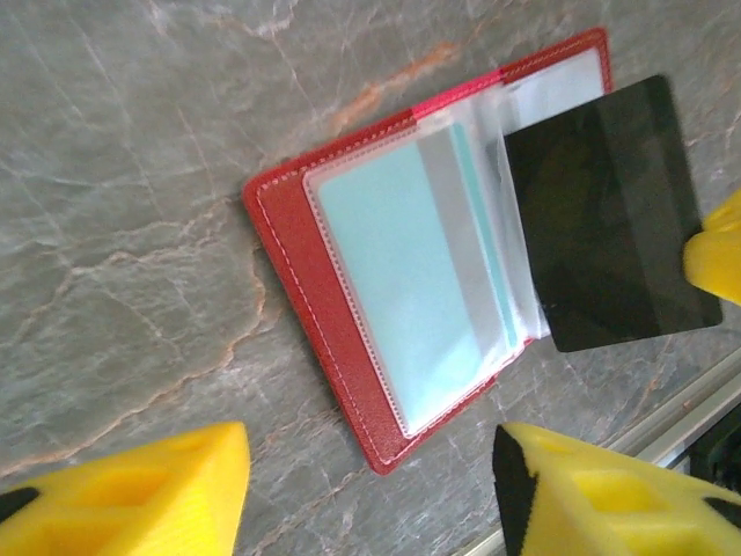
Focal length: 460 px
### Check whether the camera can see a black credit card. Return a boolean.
True

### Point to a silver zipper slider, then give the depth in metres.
Silver zipper slider not found

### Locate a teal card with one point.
x=394, y=266

